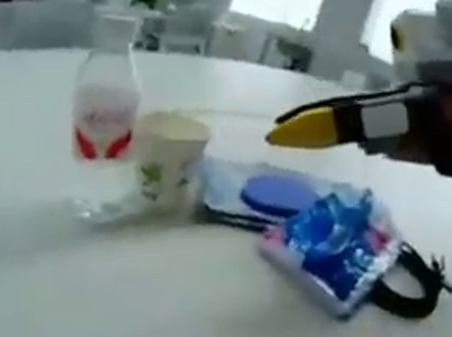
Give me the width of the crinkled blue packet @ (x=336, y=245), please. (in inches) Around 3.9 in.
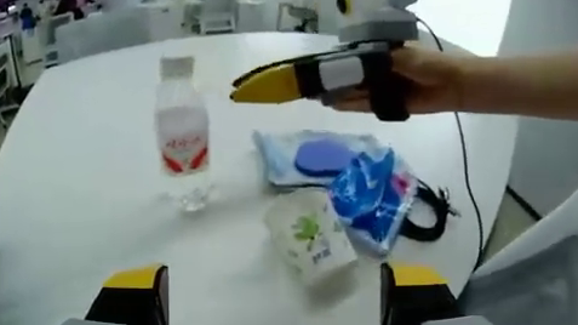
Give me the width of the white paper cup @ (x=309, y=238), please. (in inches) Around 2.5 in.
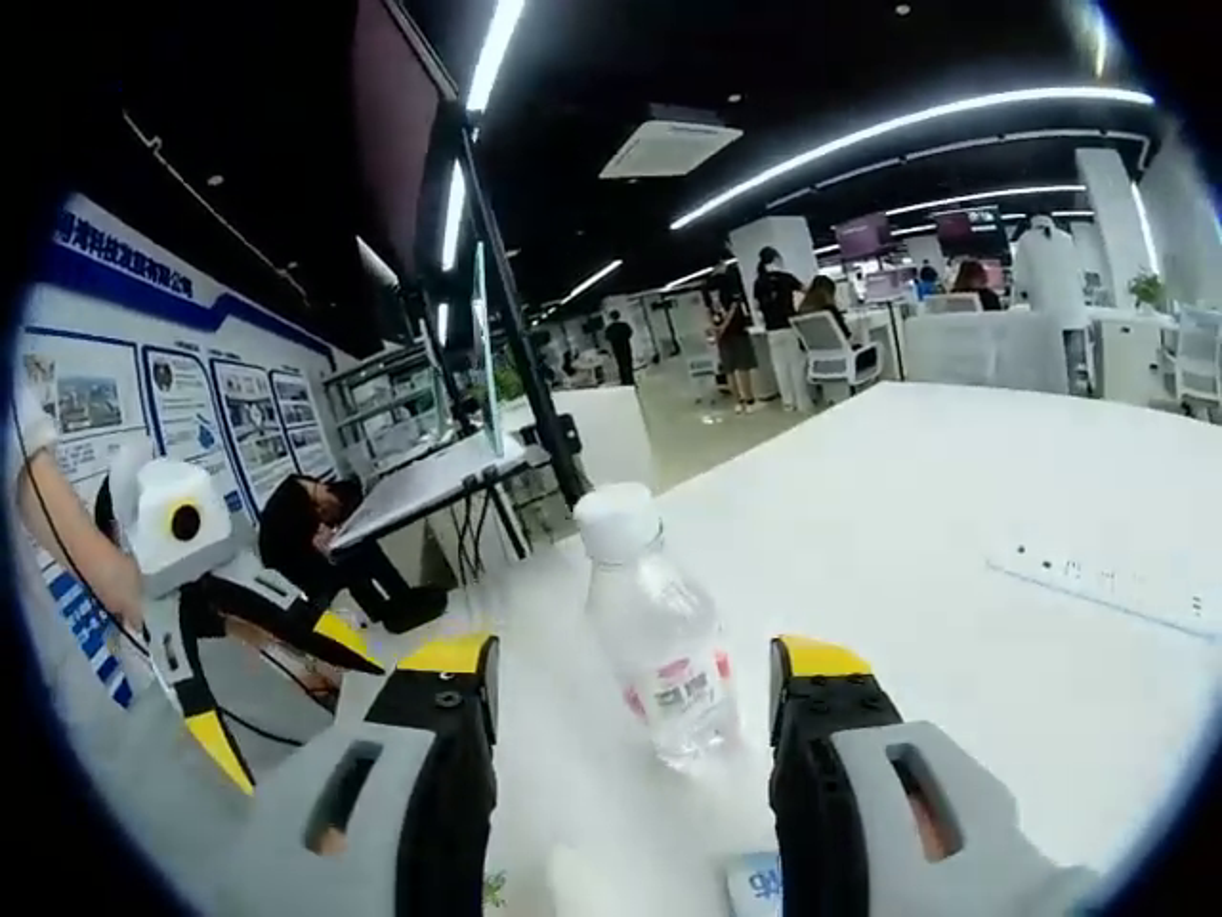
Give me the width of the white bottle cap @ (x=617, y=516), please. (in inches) Around 1.2 in.
